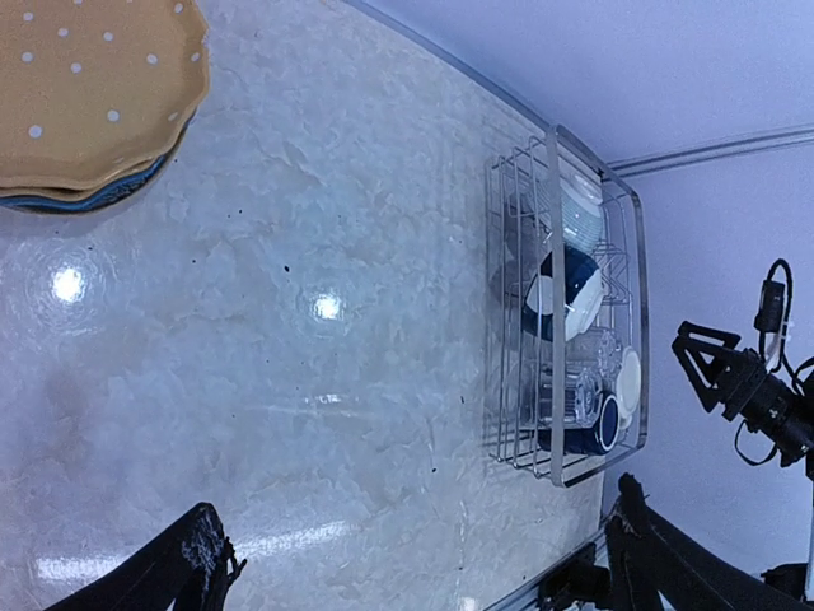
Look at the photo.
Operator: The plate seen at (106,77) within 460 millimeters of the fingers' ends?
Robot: Yes
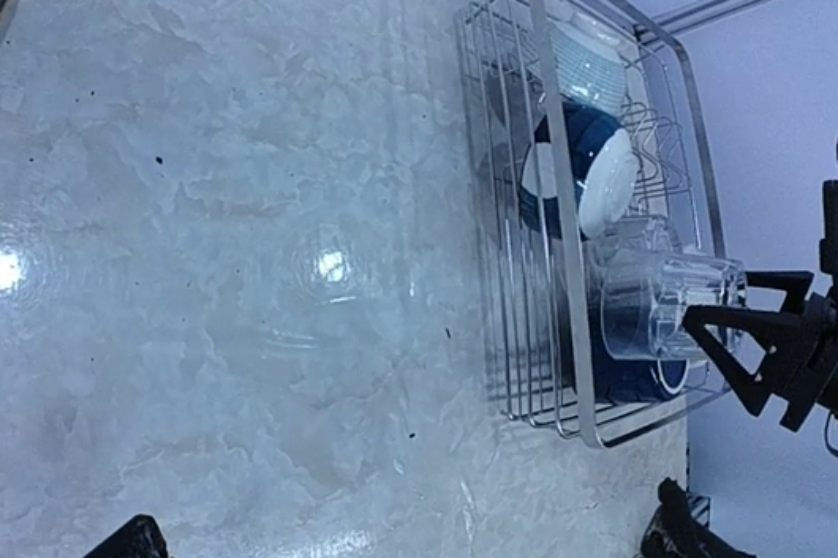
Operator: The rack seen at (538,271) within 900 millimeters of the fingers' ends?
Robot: Yes
